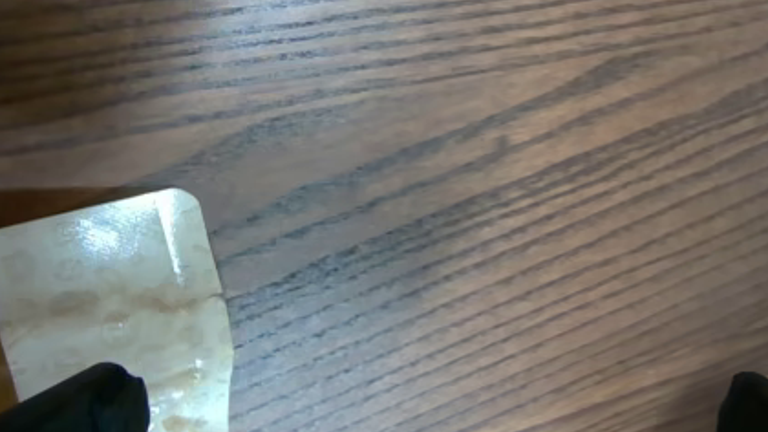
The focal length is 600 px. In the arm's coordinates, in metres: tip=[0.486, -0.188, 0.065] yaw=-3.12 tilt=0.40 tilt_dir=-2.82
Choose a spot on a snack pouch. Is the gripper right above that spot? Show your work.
Snack pouch: pixel (96, 308)
Where the gripper would land: (321, 236)
Offset right in the image ≈ -0.052 m
Offset up in the image ≈ -0.003 m
Image right, in the arm's axes = (cos(yaw), sin(yaw)) = (cos(-3.12), sin(-3.12)) = (-1.000, -0.022)
Image up, in the arm's axes = (-sin(yaw), cos(yaw)) = (0.022, -1.000)
Move = offset right × image right + offset up × image up = -0.052 × (-1.000, -0.022) + (-0.003) × (0.022, -1.000) = (0.052, 0.004) m
Goal = tip + move = (0.486, -0.188) + (0.052, 0.004) = (0.538, -0.184) m
Distance to move = √(0.052² + 0.004²) = 0.052 m
Lined up (within 0.02 m)? 0.052 ≥ 0.02, so no
